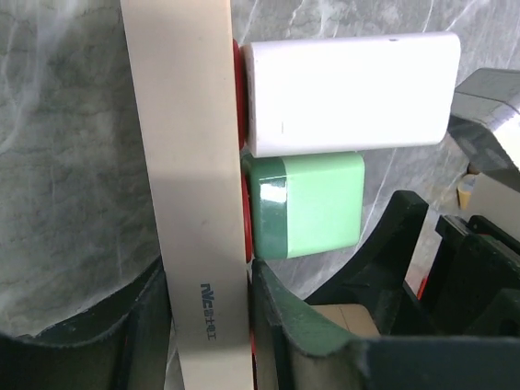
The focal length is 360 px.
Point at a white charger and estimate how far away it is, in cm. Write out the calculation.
Position in the image: (360, 92)
Endpoints: (249, 100), (454, 89)
Apparent span = sqrt((454 - 249)^2 + (100 - 89)^2) = 205 px
Physical span ≈ 6.4 cm
Depth = focal length * physical span / apparent span = 360 * 6.4 / 205 = 11.2 cm
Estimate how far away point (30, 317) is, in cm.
13.9
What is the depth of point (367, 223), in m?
0.299
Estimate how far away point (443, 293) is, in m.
0.162
